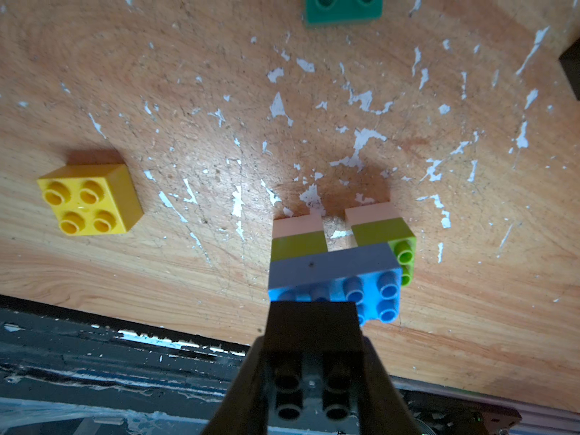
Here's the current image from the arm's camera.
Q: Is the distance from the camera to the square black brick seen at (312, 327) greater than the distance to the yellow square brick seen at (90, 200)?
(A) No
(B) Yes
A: (A)
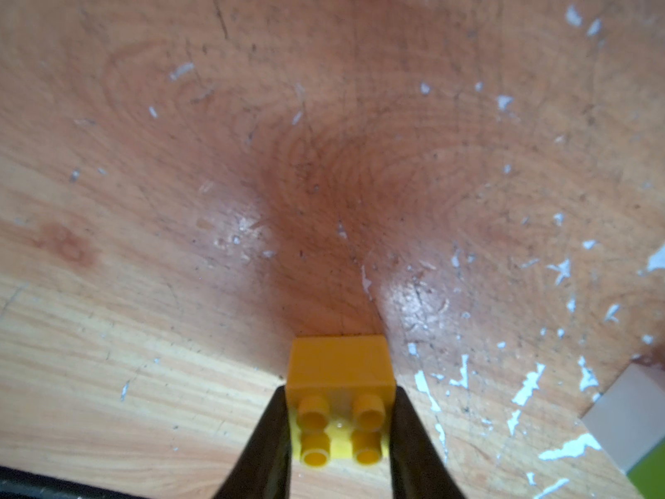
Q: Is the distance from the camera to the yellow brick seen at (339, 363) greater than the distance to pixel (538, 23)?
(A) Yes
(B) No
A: (A)
